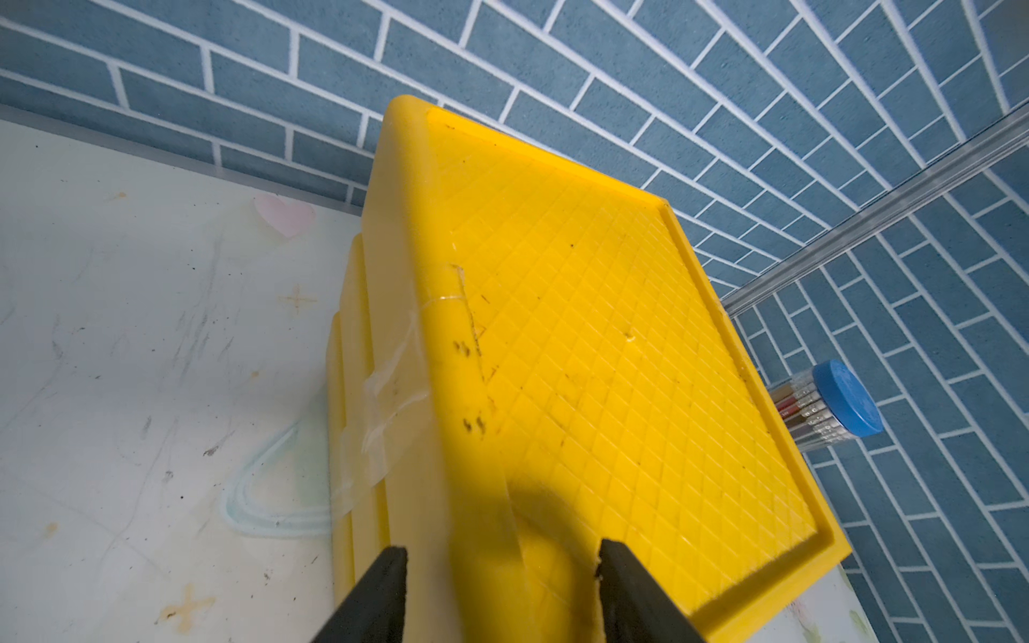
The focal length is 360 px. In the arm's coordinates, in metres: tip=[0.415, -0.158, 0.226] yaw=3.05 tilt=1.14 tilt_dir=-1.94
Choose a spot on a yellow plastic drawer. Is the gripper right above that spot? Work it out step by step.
Yellow plastic drawer: pixel (563, 413)
Where the gripper would land: (503, 548)
Gap right in the picture ≈ 0.020 m
Gap up in the picture ≈ 0.037 m
Picture right, in the arm's axes = (cos(yaw), sin(yaw)) = (cos(3.05), sin(3.05)) = (-0.996, 0.091)
Picture up, in the arm's axes = (-sin(yaw), cos(yaw)) = (-0.091, -0.996)
Move = gap right · picture right + gap up · picture up = 0.020 · (-0.996, 0.091) + 0.037 · (-0.091, -0.996) = (-0.023, -0.035) m
Target = tip + move = (0.415, -0.158) + (-0.023, -0.035) = (0.392, -0.193) m
Distance to move = √((-0.023)² + (-0.035)²) = 0.042 m
Lined up (within 0.02 m)? 0.042 ≥ 0.02, so no
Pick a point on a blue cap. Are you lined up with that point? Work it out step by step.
Blue cap: pixel (848, 400)
Where the gripper would land: (503, 548)
Gap right in the picture ≈ 0.350 m
Gap up in the picture ≈ 0.124 m
Picture right, in the arm's axes = (cos(yaw), sin(yaw)) = (cos(3.05), sin(3.05)) = (-0.996, 0.091)
Picture up, in the arm's axes = (-sin(yaw), cos(yaw)) = (-0.091, -0.996)
Move = gap right · picture right + gap up · picture up = 0.350 · (-0.996, 0.091) + 0.124 · (-0.091, -0.996) = (-0.360, -0.092) m
Target = tip + move = (0.415, -0.158) + (-0.360, -0.092) = (0.055, -0.250) m
Distance to move = √((-0.360)² + (-0.092)²) = 0.372 m
Lined up (within 0.02 m)? 0.372 ≥ 0.02, so no
